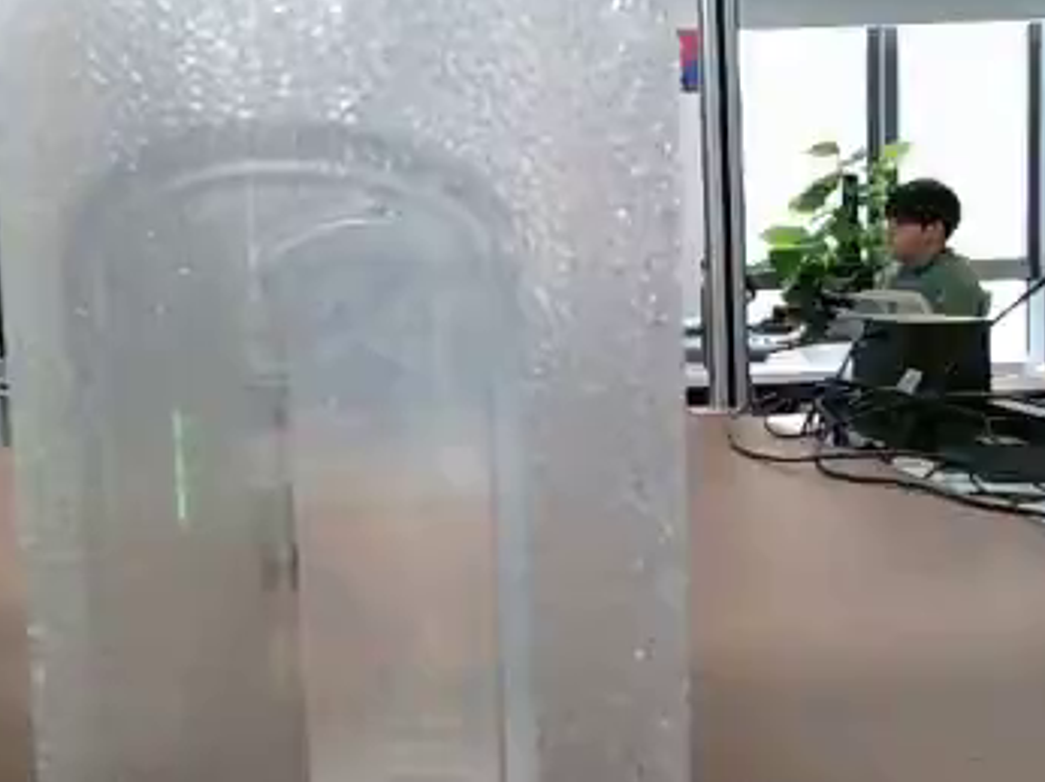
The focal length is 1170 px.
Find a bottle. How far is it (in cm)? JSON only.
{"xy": [336, 73], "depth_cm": 12.5}
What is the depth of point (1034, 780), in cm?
37.4
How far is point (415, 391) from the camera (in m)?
0.14
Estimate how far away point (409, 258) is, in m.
0.13
